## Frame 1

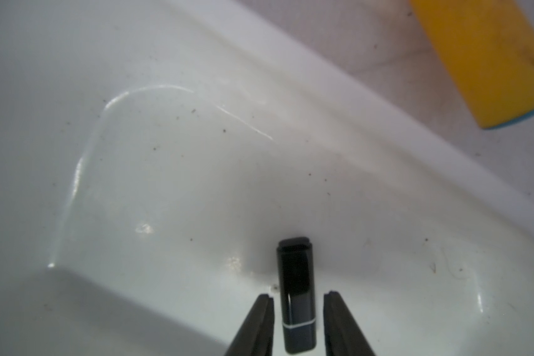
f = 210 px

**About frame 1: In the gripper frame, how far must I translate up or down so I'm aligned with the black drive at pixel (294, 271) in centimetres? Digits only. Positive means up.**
0.8

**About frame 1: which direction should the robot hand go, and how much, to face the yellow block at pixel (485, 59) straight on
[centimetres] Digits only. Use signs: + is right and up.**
(6.5, 9.2)

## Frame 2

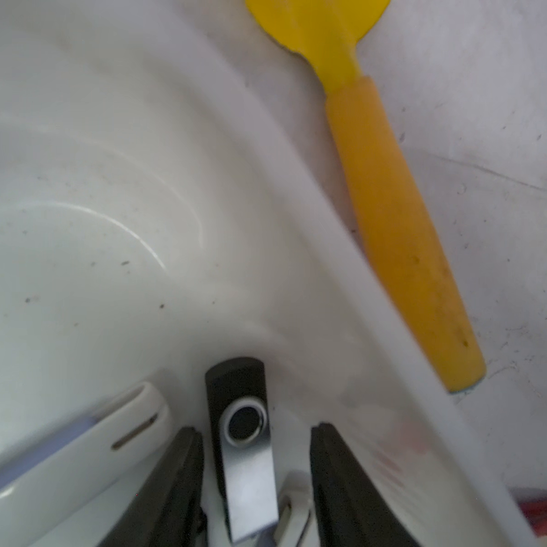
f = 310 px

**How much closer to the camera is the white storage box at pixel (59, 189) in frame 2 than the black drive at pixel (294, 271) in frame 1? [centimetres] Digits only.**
2.4

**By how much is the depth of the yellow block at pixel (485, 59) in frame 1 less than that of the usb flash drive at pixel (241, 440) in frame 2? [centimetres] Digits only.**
2.3

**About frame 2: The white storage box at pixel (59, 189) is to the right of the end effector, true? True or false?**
false

